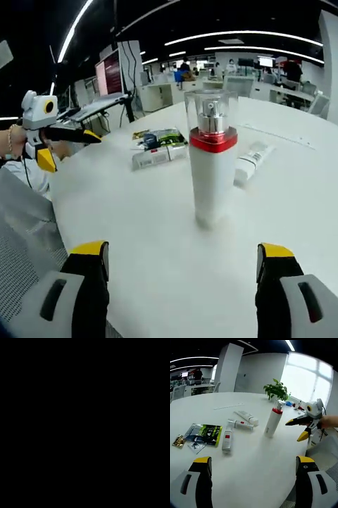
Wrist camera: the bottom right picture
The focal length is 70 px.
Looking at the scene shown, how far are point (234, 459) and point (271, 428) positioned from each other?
18.8 centimetres

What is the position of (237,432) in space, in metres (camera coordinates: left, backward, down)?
(0.071, -0.317, 0.036)

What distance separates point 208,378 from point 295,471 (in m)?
4.14

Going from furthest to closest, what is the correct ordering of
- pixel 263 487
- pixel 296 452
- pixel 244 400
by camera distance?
1. pixel 244 400
2. pixel 296 452
3. pixel 263 487

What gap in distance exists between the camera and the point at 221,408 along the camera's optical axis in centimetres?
48.1

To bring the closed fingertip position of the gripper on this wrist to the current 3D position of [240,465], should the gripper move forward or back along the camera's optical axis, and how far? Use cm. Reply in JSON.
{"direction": "forward", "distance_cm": 6.6}

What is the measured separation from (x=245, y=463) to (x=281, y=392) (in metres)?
1.03

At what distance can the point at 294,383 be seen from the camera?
197.1 centimetres

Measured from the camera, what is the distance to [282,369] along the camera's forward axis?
2013mm

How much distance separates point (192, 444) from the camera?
190 millimetres

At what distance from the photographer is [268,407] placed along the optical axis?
0.76 m

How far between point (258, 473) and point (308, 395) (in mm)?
2612

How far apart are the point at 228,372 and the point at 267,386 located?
7.782ft

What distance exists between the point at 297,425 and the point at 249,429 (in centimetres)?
43.5

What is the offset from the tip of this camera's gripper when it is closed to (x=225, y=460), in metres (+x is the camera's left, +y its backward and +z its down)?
(0.083, -0.066, 0.059)

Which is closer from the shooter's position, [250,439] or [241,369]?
[250,439]

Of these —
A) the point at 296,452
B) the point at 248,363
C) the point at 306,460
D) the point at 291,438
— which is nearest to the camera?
the point at 306,460

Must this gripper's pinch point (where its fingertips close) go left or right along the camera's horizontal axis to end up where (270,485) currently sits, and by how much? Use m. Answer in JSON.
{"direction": "right", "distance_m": 0.049}

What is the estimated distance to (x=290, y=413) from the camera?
799 mm

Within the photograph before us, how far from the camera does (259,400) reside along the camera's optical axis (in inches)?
38.45

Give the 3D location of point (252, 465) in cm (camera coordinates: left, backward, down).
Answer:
(0.5, -20.0, 12.5)

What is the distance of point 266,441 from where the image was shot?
0.31 meters

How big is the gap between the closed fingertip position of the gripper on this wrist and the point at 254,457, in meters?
0.12

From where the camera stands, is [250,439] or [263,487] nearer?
[263,487]

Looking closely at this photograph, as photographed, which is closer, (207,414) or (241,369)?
(207,414)

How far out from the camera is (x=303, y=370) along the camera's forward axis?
1.59m

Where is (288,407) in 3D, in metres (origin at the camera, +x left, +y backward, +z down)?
(-0.535, -1.062, -0.255)
